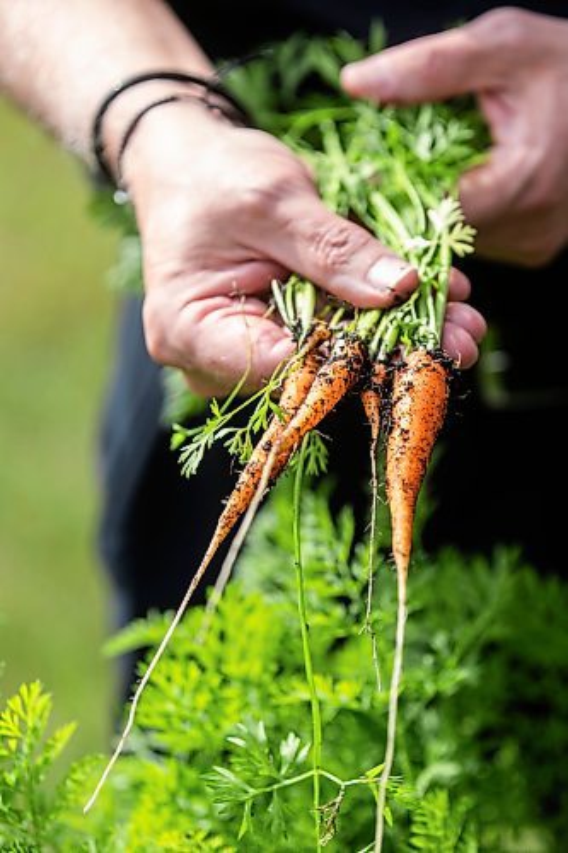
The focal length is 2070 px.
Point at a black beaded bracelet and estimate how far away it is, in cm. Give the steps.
Position in the image: (159, 75)
Opposite edges: (92, 132), (222, 86)
Size in pixels = √((222 - 92)² + (132 - 86)²) = 138 px
True size ≈ 6.6 cm
Depth = focal length × true size / size in pixels = 2070 × 6.6 / 138 = 99.0 cm
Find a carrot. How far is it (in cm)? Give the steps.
Position in the image: (234, 509)
Opposite edges: (84, 809), (323, 328)
Size in pixels = √((323 - 84)² + (809 - 328)²) = 537 px
True size ≈ 20.8 cm
Depth = focal length × true size / size in pixels = 2070 × 20.8 / 537 = 80.2 cm
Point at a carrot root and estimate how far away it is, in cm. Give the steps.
Position in the image: (413, 441)
Opposite edges: (398, 568), (425, 350)
Size in pixels = √((425 - 398)² + (568 - 350)²) = 220 px
True size ≈ 8.6 cm
Depth = focal length × true size / size in pixels = 2070 × 8.6 / 220 = 80.9 cm
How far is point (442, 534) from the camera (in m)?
1.280
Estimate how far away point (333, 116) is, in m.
1.080
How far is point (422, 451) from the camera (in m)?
0.809
